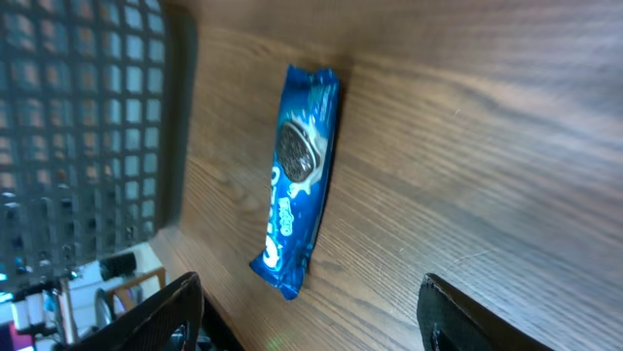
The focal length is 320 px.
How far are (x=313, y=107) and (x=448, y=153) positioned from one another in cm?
9.7

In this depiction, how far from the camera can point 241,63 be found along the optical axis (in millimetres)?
330

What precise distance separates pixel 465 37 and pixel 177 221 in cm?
47.4

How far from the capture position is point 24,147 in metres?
0.302

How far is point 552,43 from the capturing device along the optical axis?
0.148 meters

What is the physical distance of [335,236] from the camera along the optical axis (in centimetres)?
26.3

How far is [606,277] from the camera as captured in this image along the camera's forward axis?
14.4cm

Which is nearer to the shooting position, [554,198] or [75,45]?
[554,198]

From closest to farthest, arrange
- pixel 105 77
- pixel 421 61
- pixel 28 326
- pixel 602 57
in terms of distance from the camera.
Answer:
1. pixel 602 57
2. pixel 421 61
3. pixel 105 77
4. pixel 28 326

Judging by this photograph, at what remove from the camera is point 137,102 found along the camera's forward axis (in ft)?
1.183

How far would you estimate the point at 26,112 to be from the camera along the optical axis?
0.952 ft

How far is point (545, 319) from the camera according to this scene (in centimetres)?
16.2

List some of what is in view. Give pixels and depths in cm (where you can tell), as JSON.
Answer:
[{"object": "grey wire basket", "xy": [88, 116]}, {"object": "blue Oreo packet", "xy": [296, 185], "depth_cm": 24.7}]

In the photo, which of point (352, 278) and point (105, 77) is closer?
point (352, 278)

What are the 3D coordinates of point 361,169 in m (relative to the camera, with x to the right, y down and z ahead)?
(0.039, -0.004, 0.236)

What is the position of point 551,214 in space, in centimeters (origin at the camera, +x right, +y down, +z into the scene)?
(12.1, 2.0, 15.6)

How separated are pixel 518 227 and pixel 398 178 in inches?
2.92

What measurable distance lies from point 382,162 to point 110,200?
0.351 meters
